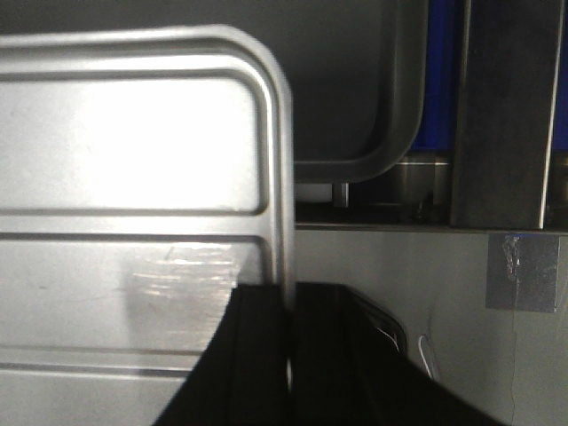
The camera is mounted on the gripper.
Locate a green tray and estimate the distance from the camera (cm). Not in the image
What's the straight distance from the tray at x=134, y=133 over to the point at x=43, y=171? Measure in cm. 3.0
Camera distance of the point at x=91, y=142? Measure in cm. 12.5
